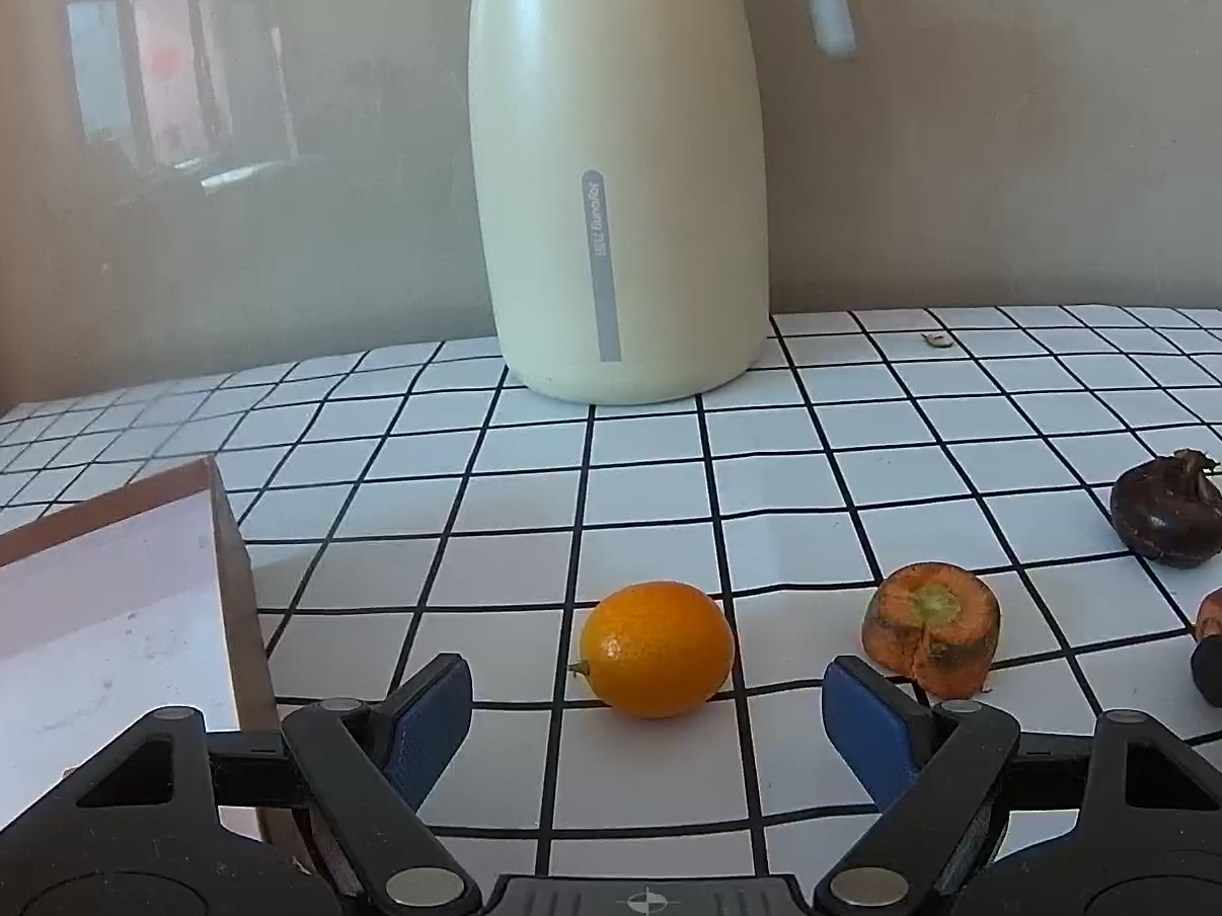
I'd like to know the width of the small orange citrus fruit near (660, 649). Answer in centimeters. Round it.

4 centimeters

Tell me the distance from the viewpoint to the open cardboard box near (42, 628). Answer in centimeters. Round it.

21 centimeters

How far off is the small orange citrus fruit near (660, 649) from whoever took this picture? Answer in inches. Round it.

7 inches

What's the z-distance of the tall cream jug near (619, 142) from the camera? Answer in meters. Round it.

0.27 meters

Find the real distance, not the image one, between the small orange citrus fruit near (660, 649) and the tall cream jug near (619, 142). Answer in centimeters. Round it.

20 centimeters

